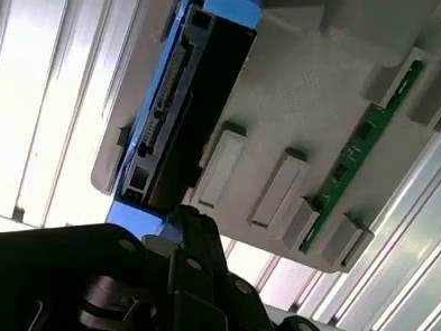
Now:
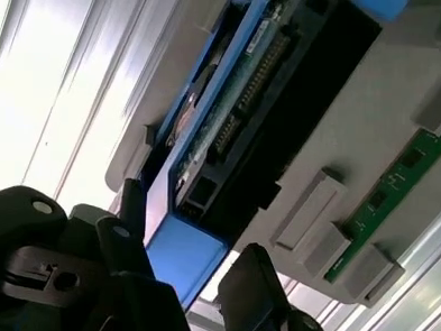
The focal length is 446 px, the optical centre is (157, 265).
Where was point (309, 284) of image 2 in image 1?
[290, 257]
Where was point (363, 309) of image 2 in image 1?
[346, 275]
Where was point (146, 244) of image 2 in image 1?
hidden
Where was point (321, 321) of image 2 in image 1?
[308, 291]
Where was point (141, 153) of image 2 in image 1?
[117, 153]
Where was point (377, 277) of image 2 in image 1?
[348, 244]
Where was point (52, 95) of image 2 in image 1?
[35, 111]
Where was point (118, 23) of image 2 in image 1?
[84, 41]
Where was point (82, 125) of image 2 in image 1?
[64, 134]
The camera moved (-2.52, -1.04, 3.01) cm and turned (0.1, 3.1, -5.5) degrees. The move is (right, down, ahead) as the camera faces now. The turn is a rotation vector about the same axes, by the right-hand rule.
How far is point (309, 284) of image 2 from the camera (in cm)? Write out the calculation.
Same point in image 1: (290, 257)
Lens distortion: small
Without the rotation = (290, 257) rotated by (-0.1, -3.1, 5.5) degrees = (264, 269)
Parallax in x = 264 - 309 = -45 px
Pixels from centre = 264 - 157 = 107 px
Depth = (focal length × move right - pixels from centre × move ahead) / parallax = (446 × (-2.52) - 107 × 3.01) / (-45) = (-1123.92 - 322.07) / (-45) = -1445.99 / (-45) = 32.1 cm
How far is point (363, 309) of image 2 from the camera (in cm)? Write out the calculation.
Same point in image 1: (346, 275)
Lens distortion: small
Without the rotation = (346, 275) rotated by (-0.1, -3.1, 5.5) degrees = (316, 292)
Parallax in x = 316 - 363 = -47 px
Pixels from centre = 316 - 157 = 159 px
Depth = (focal length × move right - pixels from centre × move ahead) / parallax = (446 × (-2.52) - 159 × 3.01) / (-47) = (-1123.92 - 478.59) / (-47) = -1602.51 / (-47) = 34.1 cm
